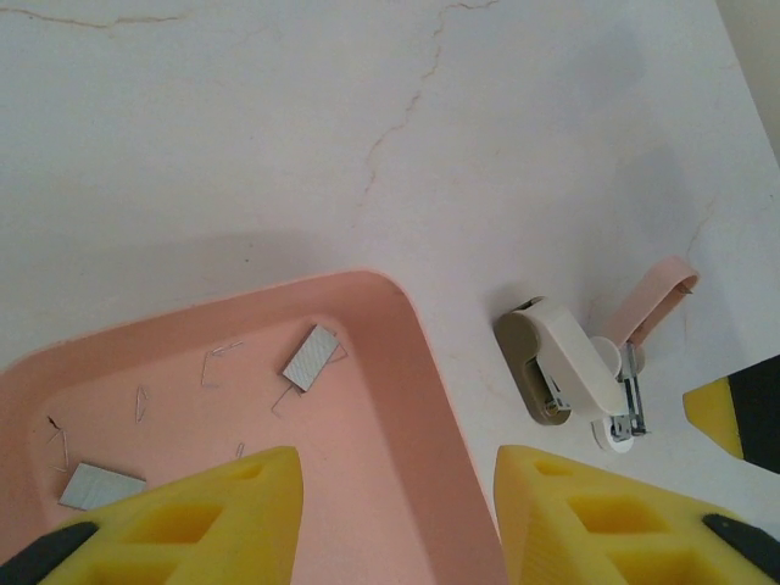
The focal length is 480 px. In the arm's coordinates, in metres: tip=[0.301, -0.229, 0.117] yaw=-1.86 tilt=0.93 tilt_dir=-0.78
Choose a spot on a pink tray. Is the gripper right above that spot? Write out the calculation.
Pink tray: pixel (396, 512)
Going straight down, the gripper lands at: (252, 467)
Offset right in the image ≈ 0.061 m
Offset up in the image ≈ -0.018 m
Image right, in the arm's axes = (cos(yaw), sin(yaw)) = (cos(-1.86), sin(-1.86)) = (-0.285, -0.958)
Image up, in the arm's axes = (-sin(yaw), cos(yaw)) = (0.958, -0.285)
Move = offset right · image right + offset up · image up = 0.061 · (-0.285, -0.958) + (-0.018) · (0.958, -0.285) = (-0.035, -0.053) m
New position = tip + move = (0.301, -0.229) + (-0.035, -0.053) = (0.266, -0.282) m
Distance to move = √((-0.035)² + (-0.053)²) = 0.064 m
Lined up (within 0.02 m)? 0.064 ≥ 0.02, so no
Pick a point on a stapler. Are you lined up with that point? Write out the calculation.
Stapler: pixel (567, 372)
Going straight down, the gripper lands at: (252, 467)
Offset right in the image ≈ 0.137 m
Offset up in the image ≈ 0.041 m
Image right, in the arm's axes = (cos(yaw), sin(yaw)) = (cos(-1.86), sin(-1.86)) = (-0.285, -0.958)
Image up, in the arm's axes = (-sin(yaw), cos(yaw)) = (0.958, -0.285)
Move = offset right · image right + offset up · image up = 0.137 · (-0.285, -0.958) + 0.041 · (0.958, -0.285) = (0.000, -0.143) m
New position = tip + move = (0.301, -0.229) + (0.000, -0.143) = (0.301, -0.372) m
Distance to move = √(0.000² + (-0.143)²) = 0.143 m
Lined up (within 0.02 m)? 0.143 ≥ 0.02, so no
